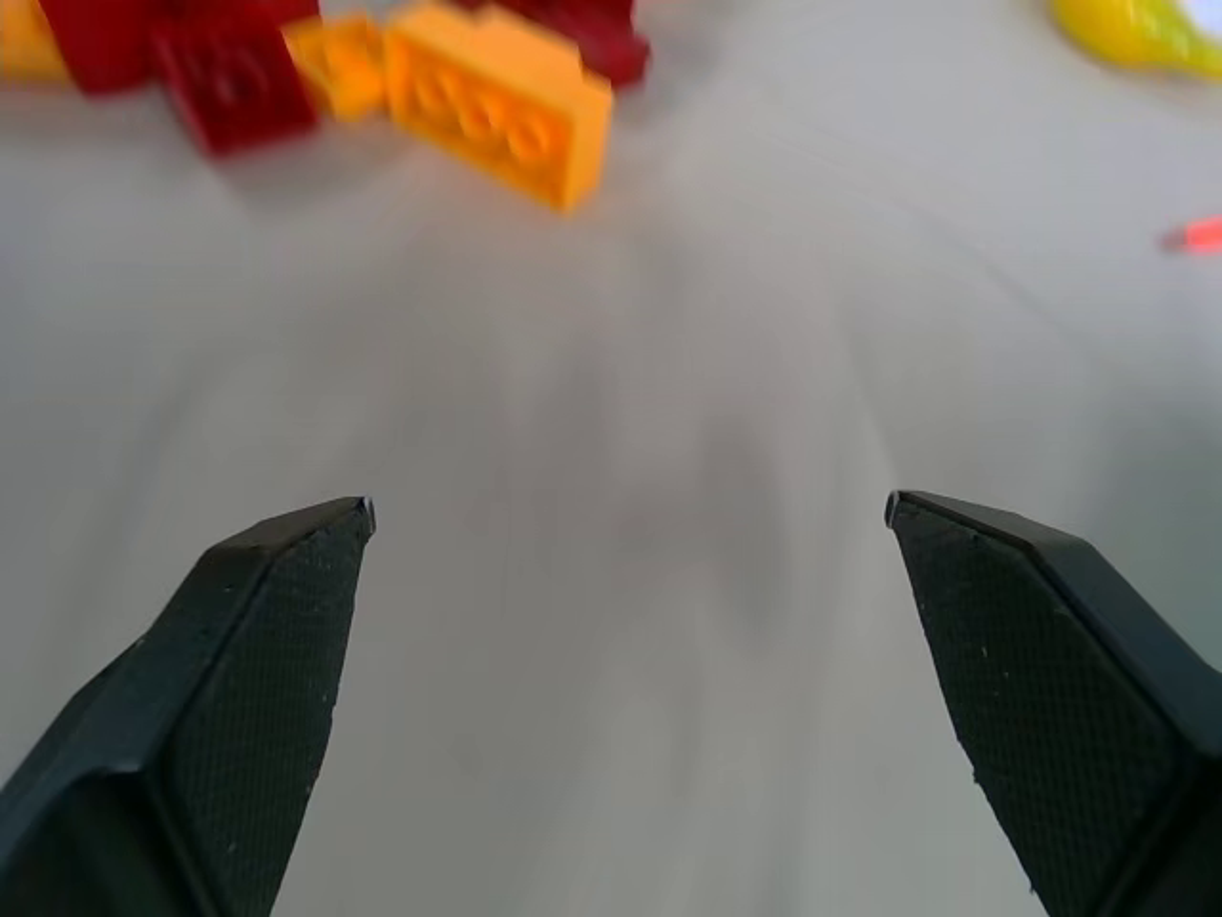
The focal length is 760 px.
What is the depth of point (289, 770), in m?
0.074
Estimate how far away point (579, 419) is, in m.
0.185
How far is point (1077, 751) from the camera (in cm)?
6.5
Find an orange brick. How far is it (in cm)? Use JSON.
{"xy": [485, 85], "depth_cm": 19.8}
